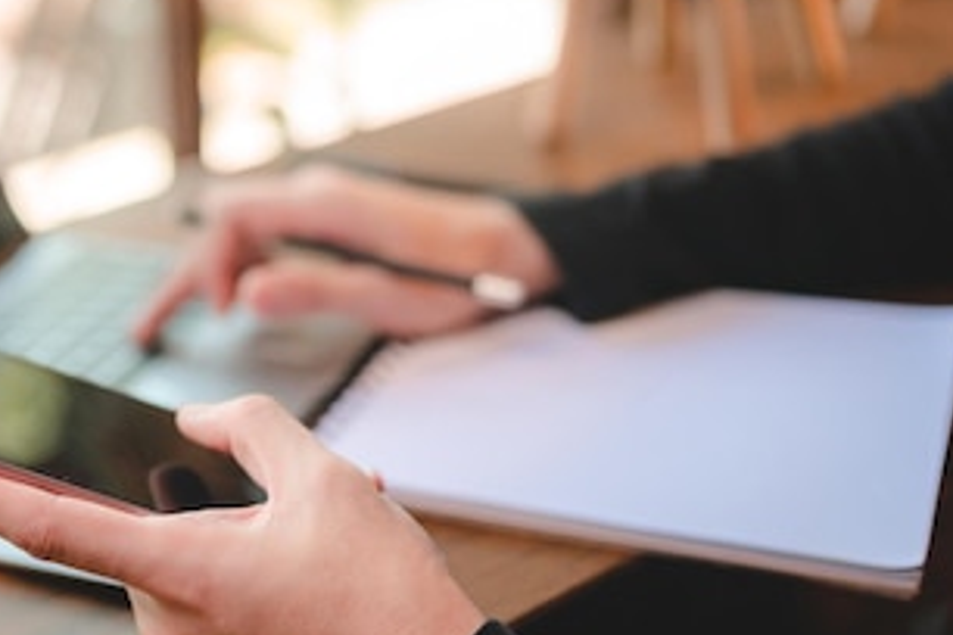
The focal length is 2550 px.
depth at the pen at (431, 275): 92.7 centimeters.
